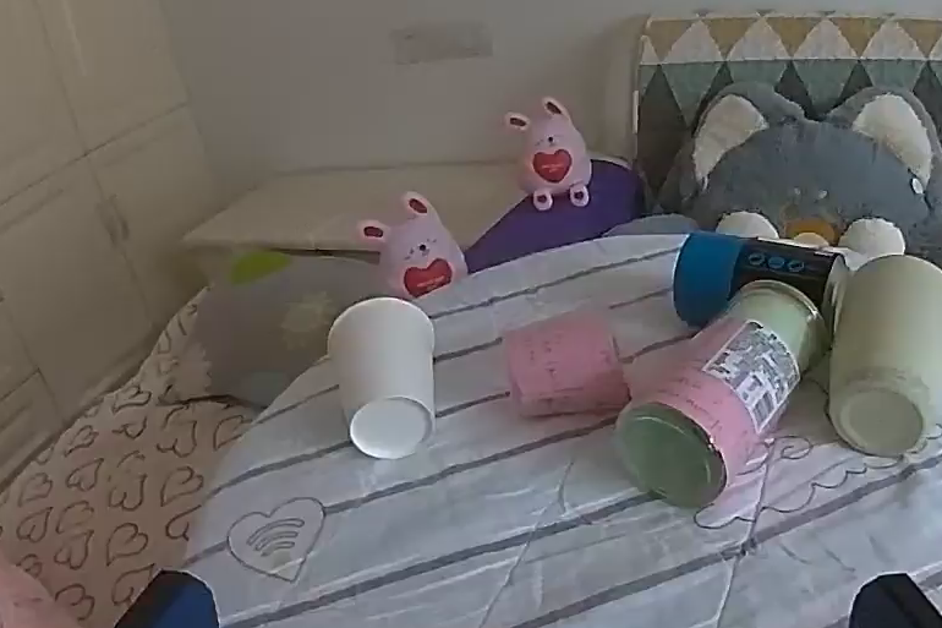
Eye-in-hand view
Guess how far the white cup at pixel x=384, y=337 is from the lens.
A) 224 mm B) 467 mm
B) 467 mm

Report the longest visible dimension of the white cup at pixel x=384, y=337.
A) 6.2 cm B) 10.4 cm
B) 10.4 cm

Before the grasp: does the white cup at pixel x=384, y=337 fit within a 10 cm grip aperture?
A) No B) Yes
B) Yes

